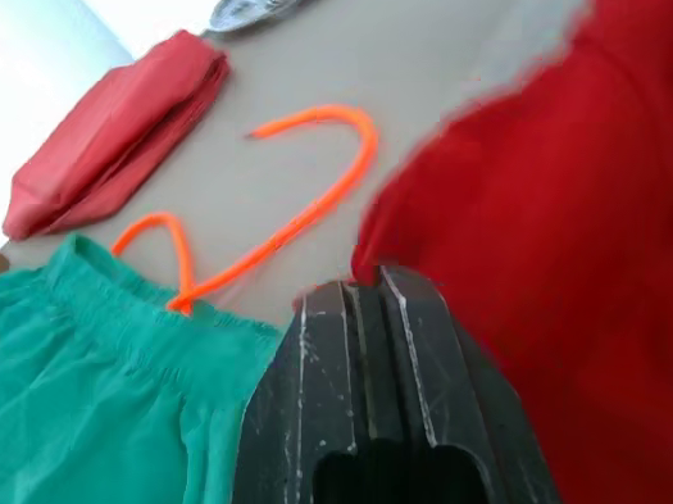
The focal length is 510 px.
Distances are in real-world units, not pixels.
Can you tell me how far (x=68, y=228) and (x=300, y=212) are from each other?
237 mm

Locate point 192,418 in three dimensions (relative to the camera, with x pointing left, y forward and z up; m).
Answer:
(0.045, 0.155, -0.052)

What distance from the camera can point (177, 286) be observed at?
241 millimetres

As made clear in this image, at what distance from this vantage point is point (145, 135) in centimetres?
37.9

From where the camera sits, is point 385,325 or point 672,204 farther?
point 672,204

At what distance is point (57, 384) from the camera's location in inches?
7.22

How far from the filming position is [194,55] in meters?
0.397

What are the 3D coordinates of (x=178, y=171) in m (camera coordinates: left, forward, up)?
(0.111, 0.352, 0.057)

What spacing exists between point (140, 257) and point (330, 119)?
13.3 centimetres

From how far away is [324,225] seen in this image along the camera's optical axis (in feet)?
0.708

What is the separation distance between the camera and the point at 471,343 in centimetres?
6.9

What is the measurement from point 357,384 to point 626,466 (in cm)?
7.8

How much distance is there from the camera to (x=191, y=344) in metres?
0.178

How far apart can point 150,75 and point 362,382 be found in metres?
0.385

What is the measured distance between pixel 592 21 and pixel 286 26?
0.328m

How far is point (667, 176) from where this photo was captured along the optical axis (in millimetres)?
136

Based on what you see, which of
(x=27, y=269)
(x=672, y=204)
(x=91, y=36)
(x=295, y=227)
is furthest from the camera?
(x=91, y=36)

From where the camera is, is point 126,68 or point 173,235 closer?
point 173,235

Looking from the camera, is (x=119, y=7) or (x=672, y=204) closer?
(x=672, y=204)

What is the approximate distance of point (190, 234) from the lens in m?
0.275

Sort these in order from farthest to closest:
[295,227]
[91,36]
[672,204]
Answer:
[91,36] > [295,227] > [672,204]

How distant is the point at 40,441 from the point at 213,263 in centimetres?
10.5

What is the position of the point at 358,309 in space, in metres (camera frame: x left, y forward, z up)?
(-0.003, 0.077, -0.009)
